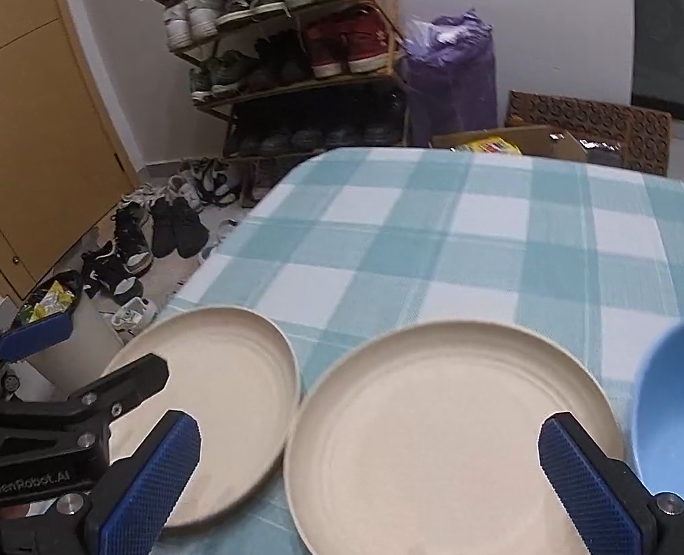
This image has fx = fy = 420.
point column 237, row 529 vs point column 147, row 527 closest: Point column 147, row 527
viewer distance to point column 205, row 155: 1800 millimetres
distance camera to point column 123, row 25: 1414 millimetres
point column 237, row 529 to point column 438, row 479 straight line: 134 millimetres
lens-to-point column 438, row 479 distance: 223 millimetres
